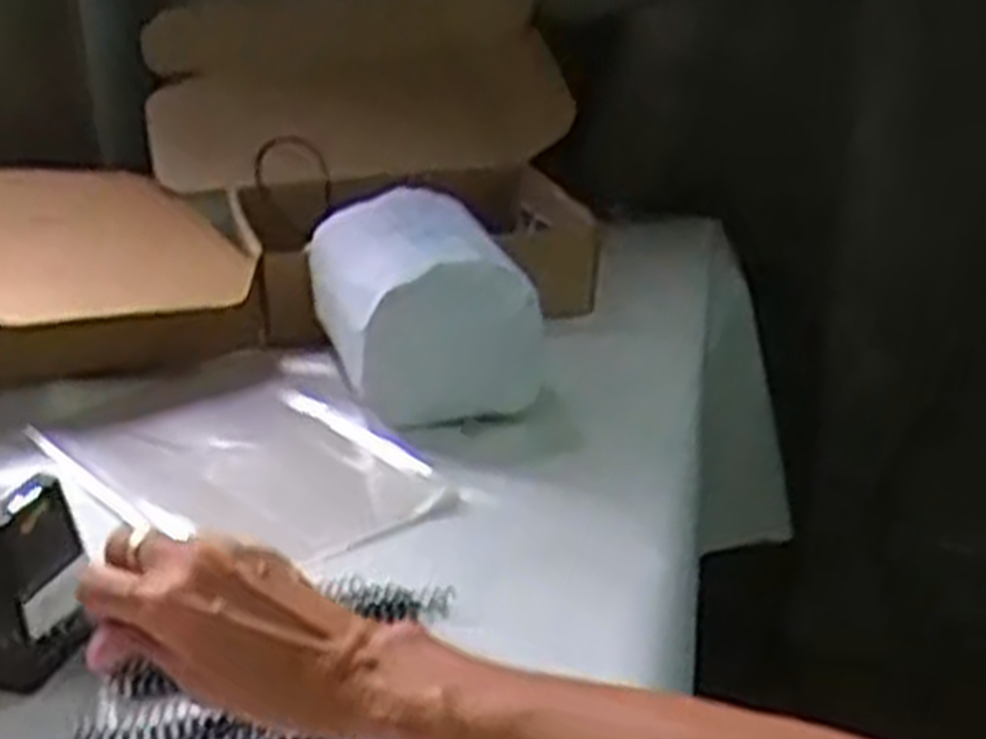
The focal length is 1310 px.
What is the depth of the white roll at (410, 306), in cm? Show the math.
Endpoints: (424, 187), (424, 426)
True size ≈ 16.7 cm
Size in the image = 426 − 187 = 239 px
Depth = focal length × true size ÷ size in the image = 1310 × 16.7 ÷ 239 = 91.5 cm
